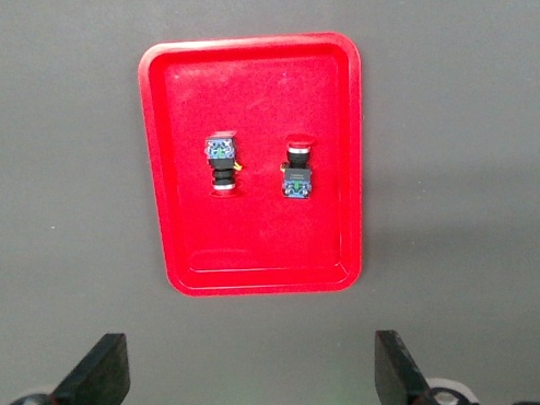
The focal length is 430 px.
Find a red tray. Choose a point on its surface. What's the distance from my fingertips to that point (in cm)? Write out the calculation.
Where the fingertips would meet: pixel (253, 359), depth ≈ 16.4 cm
Red tray: pixel (255, 250), depth ≈ 59.6 cm
Forward = object depth − fingertip depth = 59.6 − 16.4 = 43.2 cm
Right of the fingertips ≈ -2.4 cm
Down from the fingertips ≈ 0.9 cm
Straight-line distance = √(forward² + right² + down²) = √(43.2² + (-2.4)² + 0.9²) = 43.3 cm
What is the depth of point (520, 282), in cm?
60.2
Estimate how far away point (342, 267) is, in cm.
58.9
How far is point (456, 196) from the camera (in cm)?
56.7
